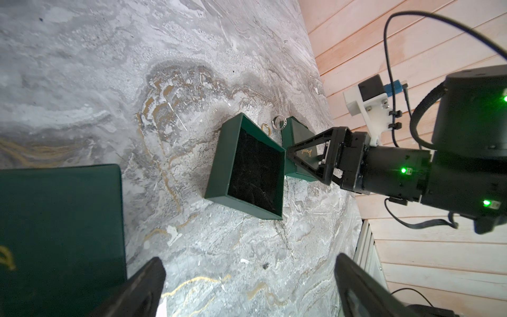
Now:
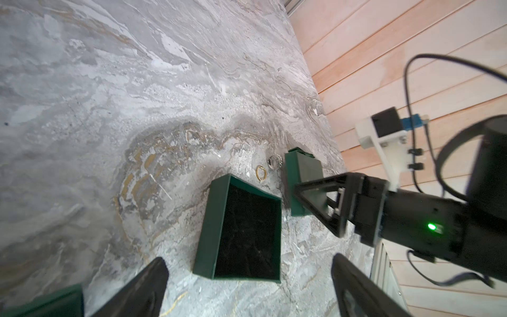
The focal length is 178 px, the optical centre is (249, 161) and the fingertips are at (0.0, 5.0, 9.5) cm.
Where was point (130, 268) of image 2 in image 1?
[151, 180]
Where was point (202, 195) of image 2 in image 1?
[213, 135]
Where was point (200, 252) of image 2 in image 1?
[212, 181]
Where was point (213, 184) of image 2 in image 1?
[223, 126]
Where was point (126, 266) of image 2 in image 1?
[147, 177]
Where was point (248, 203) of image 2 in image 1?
[255, 149]
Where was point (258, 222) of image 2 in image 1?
[263, 167]
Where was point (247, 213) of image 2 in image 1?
[254, 157]
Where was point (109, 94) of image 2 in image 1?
[131, 19]
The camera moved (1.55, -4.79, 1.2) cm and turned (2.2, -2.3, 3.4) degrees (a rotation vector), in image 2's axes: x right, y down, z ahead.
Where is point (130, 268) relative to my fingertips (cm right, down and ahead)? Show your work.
Match in image 1: (151, 180)
Lens distortion: small
Corrected for the turn = (151, 180) rotated by (-2.2, 2.3, -3.4) degrees = (161, 192)
Shift in y = 192 - 268 = -76 px
Pixels from centre = 192 - 161 = 31 px
Depth = (focal length * move down - pixels from centre * move ahead) / shift = (178 * (-4.79) - 31 * 1.2) / (-76) = (-852.62 - 37.2) / (-76) = -889.82 / (-76) = 11.7 cm
Right of the camera: about -7.8 cm
Down from the camera: about 6.6 cm
From the fingertips = (right, down, depth) - fingertips = (-7.8, 6.6, 11.7) - (0.0, 5.0, 9.5) = (-7.8, 1.6, 2.2) cm
Between the fingers? no
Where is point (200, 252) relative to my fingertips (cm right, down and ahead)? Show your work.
Match in image 1: (212, 181)
Lens distortion: small
Corrected for the turn = (212, 181) rotated by (-2.2, 2.3, -3.4) degrees = (221, 190)
Shift in y = 190 - 252 = -62 px
Pixels from centre = 190 - 161 = 29 px
Depth = (focal length * move down - pixels from centre * move ahead) / shift = (178 * (-4.79) - 29 * 1.2) / (-62) = (-852.62 - 34.8) / (-62) = -887.42 / (-62) = 14.3 cm
Right of the camera: about -3.9 cm
Down from the camera: about 6.8 cm
From the fingertips = (right, down, depth) - fingertips = (-3.9, 6.8, 14.3) - (0.0, 5.0, 9.5) = (-3.9, 1.8, 4.8) cm
Between the fingers? no
